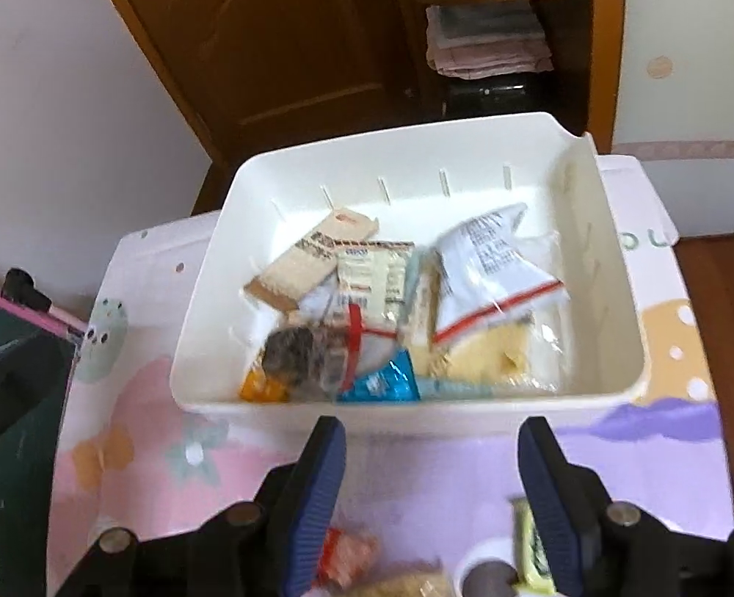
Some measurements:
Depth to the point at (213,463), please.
35.7 cm.

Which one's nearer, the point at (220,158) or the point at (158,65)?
The point at (158,65).

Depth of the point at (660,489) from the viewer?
23.8 cm.

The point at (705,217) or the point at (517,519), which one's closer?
The point at (517,519).

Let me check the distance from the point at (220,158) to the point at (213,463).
155.6 cm.

